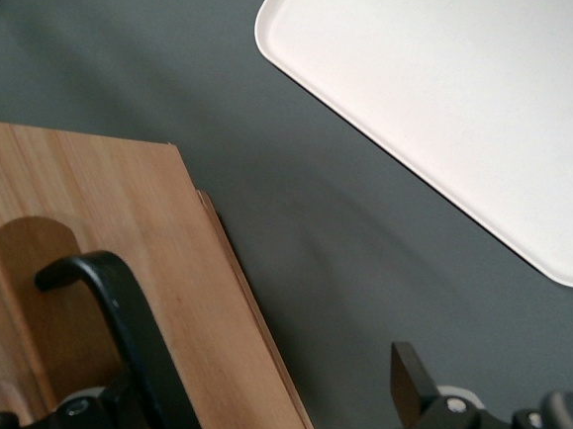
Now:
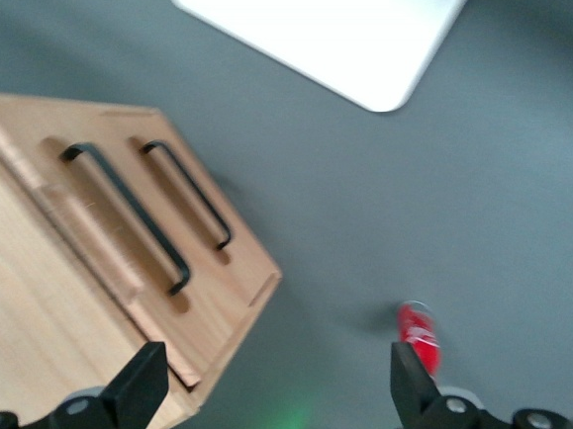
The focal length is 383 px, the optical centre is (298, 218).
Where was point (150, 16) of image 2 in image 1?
[226, 65]
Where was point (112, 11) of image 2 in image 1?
[180, 53]
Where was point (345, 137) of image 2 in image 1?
[491, 305]
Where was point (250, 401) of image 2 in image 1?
out of view
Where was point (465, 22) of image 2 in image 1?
out of view
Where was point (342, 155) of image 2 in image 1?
[479, 331]
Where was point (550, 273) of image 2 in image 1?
out of view
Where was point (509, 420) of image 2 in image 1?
on the gripper
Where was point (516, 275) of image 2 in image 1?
out of view
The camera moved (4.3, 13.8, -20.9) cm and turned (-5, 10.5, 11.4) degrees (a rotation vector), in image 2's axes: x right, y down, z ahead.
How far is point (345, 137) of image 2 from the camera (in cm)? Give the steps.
Same point in image 1: (491, 305)
Lens distortion: small
Without the rotation = (491, 305) rotated by (5, -10.5, -11.4) degrees = (417, 236)
Shift in y = 236 - 137 = 99 px
Pixels from centre = 236 - 218 = 18 px
Depth = (focal length · move down - pixels from centre · move ahead) / shift = (383 · 13.8 - 18 · (-20.9)) / 99 = (5285.4 - (-376.2)) / 99 = 5661.6 / 99 = 57.2 cm
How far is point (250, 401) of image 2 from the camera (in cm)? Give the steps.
Same point in image 1: out of view, so can't triangulate
Depth by eye ≈ 72.3 cm
